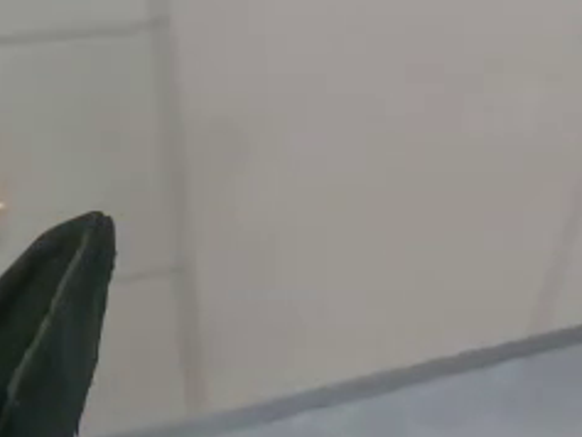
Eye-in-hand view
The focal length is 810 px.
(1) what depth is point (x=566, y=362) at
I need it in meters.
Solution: 1.05 m
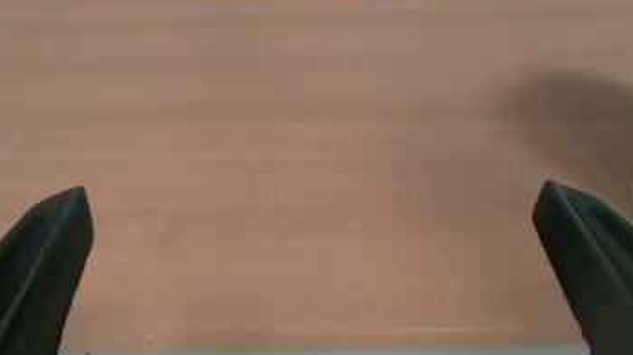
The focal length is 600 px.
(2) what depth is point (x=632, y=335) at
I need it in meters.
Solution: 0.10 m
